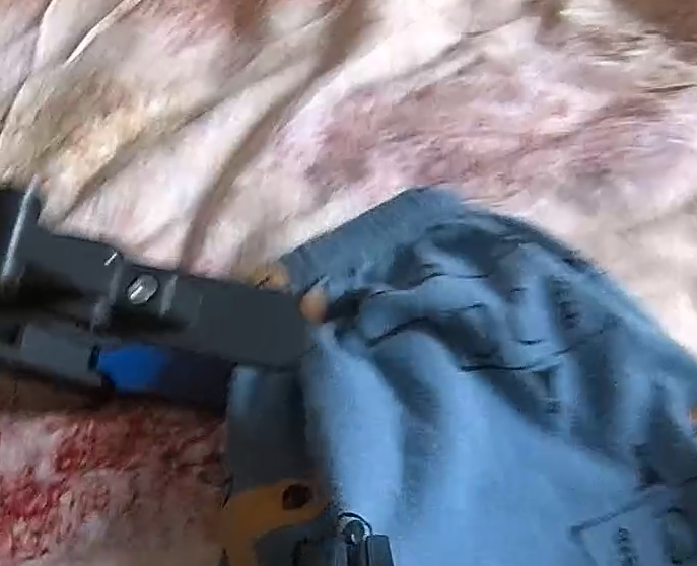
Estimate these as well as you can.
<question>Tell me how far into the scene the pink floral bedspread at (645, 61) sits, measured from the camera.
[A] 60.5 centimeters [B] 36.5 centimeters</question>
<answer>B</answer>
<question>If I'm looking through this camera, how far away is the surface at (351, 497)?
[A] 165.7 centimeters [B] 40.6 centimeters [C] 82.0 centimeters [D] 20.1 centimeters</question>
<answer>D</answer>
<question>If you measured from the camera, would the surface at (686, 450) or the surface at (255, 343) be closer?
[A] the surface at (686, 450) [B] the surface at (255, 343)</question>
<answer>B</answer>
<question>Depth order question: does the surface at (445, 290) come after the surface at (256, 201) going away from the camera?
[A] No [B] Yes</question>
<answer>A</answer>
